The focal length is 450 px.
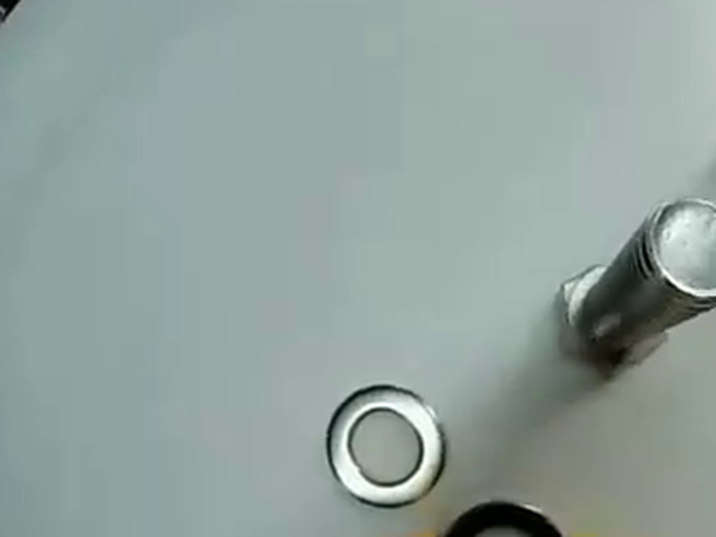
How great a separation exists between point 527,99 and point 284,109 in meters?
0.095

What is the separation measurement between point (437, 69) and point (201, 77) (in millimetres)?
120

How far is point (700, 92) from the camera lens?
129mm

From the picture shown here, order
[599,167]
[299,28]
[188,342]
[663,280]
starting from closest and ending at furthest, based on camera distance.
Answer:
1. [663,280]
2. [599,167]
3. [188,342]
4. [299,28]

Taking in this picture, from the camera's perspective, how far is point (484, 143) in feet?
0.480

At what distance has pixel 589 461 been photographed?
4.22 inches

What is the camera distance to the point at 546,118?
0.468ft

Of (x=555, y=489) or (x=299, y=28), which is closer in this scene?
(x=555, y=489)

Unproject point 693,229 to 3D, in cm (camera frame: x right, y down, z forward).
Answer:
(5.1, -0.8, 5.7)

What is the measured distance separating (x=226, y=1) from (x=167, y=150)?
10.4 centimetres

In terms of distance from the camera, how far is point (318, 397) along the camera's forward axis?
0.454ft

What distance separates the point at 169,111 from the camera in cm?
20.6

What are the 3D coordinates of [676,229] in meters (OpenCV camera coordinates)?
(0.049, -0.008, 0.058)

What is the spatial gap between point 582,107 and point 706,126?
0.048 metres

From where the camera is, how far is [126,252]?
0.186 meters

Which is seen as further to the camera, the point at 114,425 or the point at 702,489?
the point at 114,425

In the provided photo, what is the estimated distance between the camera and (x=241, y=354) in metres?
0.152
